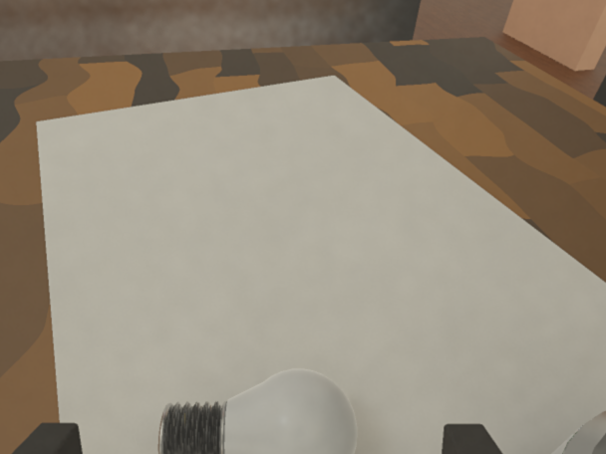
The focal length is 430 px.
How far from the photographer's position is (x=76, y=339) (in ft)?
0.516

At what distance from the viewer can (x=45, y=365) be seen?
0.149 m

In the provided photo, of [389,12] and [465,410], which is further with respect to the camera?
[389,12]

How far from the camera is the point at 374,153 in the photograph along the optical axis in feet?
0.870

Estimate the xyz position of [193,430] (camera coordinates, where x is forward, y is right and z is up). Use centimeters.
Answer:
(11.2, -2.9, -5.3)

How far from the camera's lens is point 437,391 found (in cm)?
14.9

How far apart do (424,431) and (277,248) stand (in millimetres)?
96

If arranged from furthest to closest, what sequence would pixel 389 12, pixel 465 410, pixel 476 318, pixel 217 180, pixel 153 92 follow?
pixel 389 12
pixel 153 92
pixel 217 180
pixel 476 318
pixel 465 410

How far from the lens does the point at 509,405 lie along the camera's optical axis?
147mm

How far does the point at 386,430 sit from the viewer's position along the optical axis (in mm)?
138

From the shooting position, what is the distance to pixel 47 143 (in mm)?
255

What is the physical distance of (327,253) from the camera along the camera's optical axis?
0.198 metres

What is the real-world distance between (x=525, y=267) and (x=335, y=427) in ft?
0.435

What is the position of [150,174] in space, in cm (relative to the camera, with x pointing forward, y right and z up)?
(23.7, -8.5, 2.9)

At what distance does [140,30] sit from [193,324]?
1.505 feet

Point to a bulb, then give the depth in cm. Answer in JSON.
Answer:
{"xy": [264, 427], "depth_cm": 10.8}

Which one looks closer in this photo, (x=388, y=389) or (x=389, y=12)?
(x=388, y=389)

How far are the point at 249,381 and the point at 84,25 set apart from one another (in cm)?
49.7
